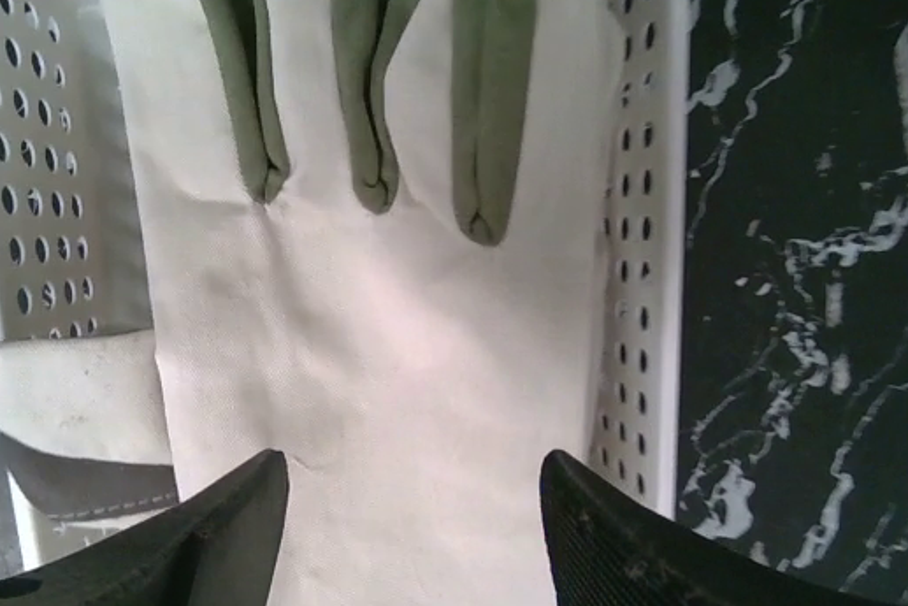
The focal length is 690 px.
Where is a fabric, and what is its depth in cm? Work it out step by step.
Pixel: (411, 359)
Opposite edges: (157, 339), (598, 339)
Size in pixels = 598 - 157 = 441 px
Physical size ~ 13.9 cm
Distance from the camera = focal length * physical size / size in pixels = 690 * 13.9 / 441 = 21.7 cm
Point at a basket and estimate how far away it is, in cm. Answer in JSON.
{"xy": [25, 55], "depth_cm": 21.2}
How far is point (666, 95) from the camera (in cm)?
20.9
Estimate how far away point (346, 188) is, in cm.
20.1
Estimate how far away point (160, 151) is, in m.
0.193
